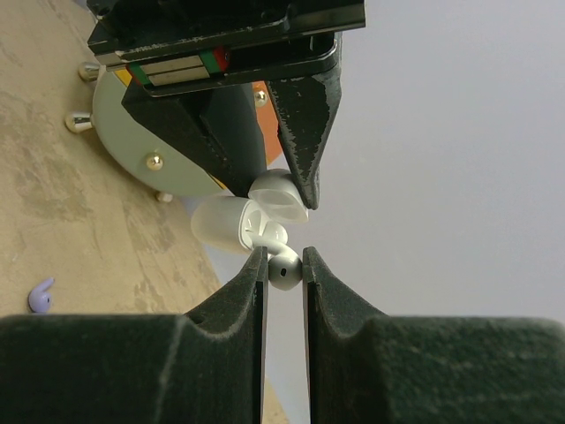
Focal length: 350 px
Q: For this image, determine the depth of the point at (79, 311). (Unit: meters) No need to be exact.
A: approximately 0.30 m
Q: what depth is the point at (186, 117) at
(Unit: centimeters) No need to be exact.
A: approximately 11 cm
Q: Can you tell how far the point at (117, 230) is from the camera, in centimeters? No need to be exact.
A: approximately 40 cm
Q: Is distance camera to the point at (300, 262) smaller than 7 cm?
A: nope
